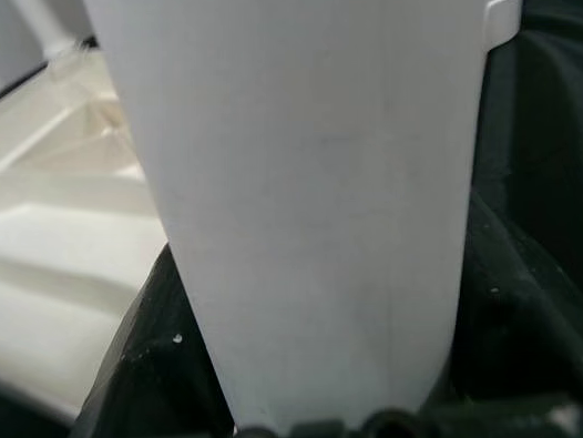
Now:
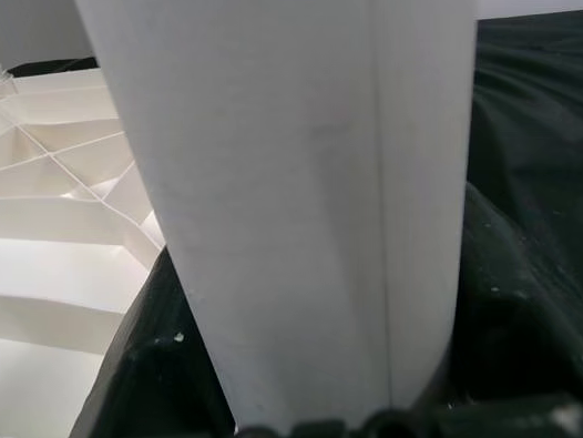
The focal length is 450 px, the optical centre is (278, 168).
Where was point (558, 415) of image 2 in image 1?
on the gripper
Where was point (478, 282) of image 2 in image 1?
on the gripper
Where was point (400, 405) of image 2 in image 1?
on the gripper
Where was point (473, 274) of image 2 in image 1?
on the gripper
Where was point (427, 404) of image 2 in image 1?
on the gripper
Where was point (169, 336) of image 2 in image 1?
on the gripper
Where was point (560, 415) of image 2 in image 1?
on the gripper
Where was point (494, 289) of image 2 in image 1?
on the gripper
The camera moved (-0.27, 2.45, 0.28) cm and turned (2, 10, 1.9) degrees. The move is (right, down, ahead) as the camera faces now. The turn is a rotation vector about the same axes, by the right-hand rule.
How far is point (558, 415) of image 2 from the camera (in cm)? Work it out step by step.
Same point in image 1: it moves with the camera, so can't triangulate
Depth by eye ≈ 5.3 cm
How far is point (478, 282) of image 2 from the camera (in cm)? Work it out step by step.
Same point in image 1: it moves with the camera, so can't triangulate
Depth by eye ≈ 5.5 cm
